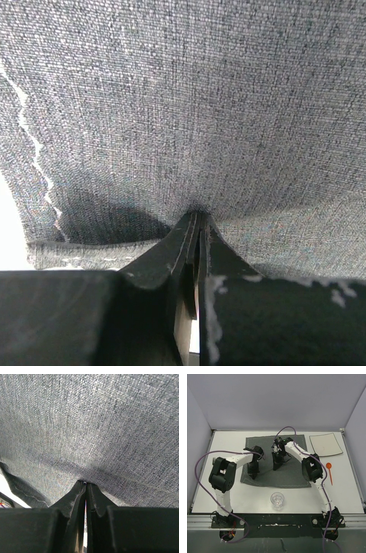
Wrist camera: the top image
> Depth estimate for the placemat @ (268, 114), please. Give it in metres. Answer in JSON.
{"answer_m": 0.10}
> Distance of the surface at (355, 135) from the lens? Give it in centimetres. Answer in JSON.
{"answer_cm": 10}
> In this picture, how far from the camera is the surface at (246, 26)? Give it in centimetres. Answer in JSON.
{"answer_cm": 8}
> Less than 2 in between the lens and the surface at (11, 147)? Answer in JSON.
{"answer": false}
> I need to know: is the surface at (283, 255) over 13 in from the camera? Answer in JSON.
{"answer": false}
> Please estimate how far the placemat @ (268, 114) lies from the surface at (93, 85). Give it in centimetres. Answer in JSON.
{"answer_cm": 6}
